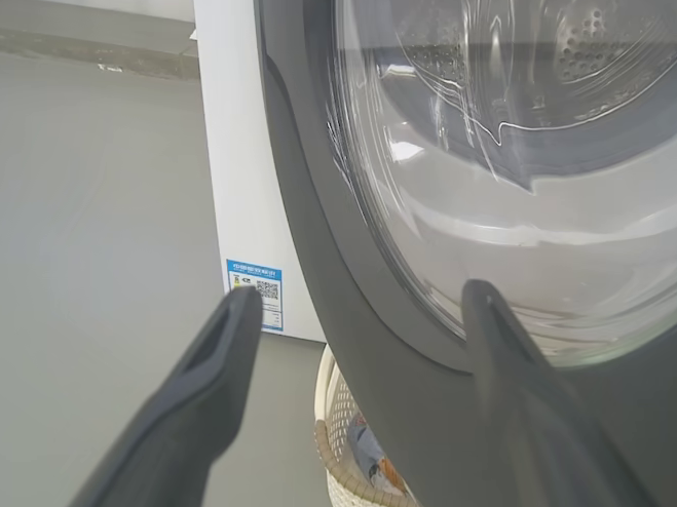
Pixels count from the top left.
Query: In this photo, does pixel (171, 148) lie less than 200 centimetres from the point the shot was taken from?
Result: Yep.
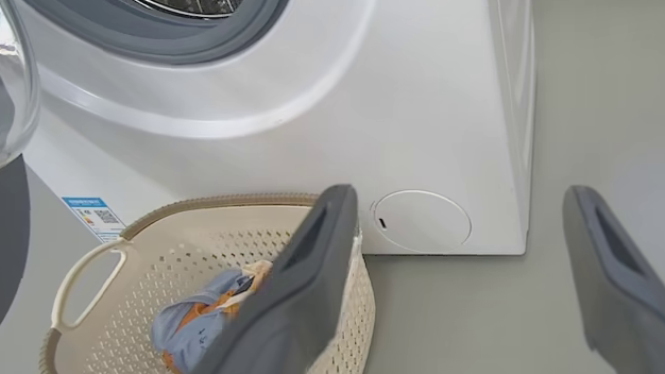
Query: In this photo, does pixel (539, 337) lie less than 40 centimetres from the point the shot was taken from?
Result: Nope.
